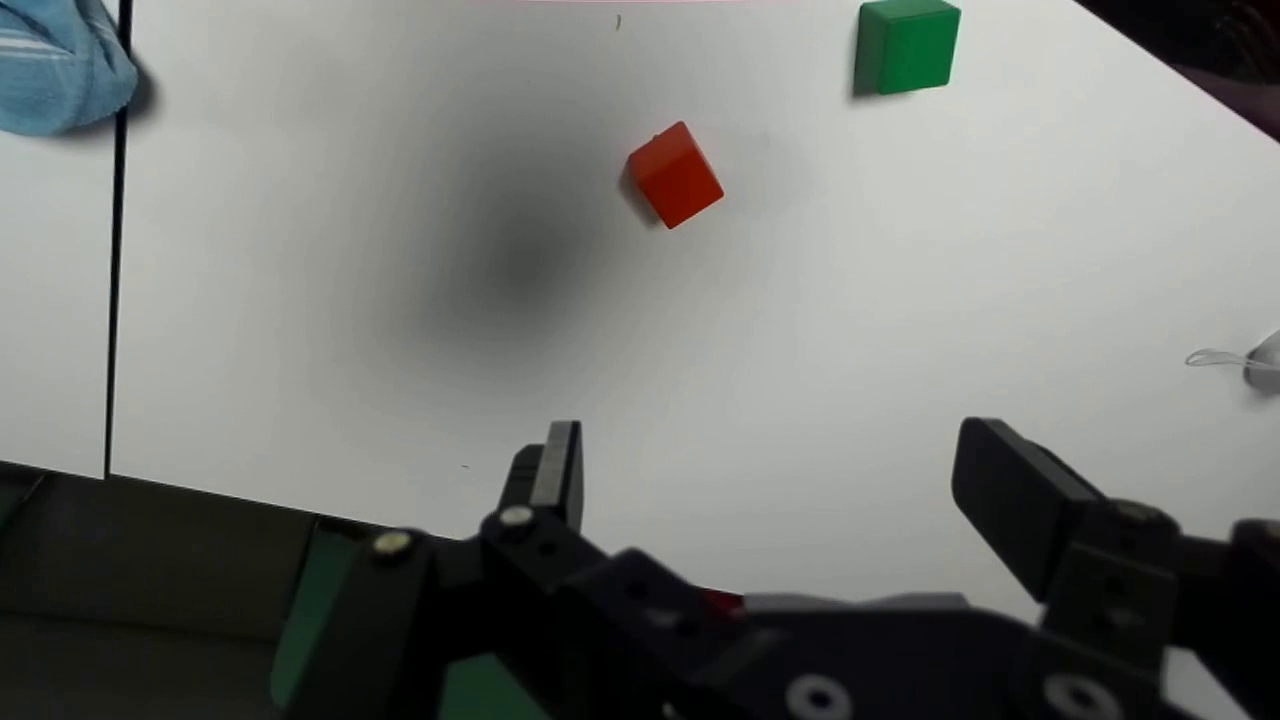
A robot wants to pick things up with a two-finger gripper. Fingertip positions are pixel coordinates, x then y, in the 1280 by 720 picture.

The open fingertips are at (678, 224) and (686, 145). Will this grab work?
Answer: No

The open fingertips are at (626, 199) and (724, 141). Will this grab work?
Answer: Yes

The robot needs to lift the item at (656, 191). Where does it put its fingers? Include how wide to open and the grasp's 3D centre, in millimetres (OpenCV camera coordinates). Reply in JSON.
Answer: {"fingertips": [[636, 197], [716, 147]], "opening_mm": 72, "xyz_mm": [36, -144, 529]}

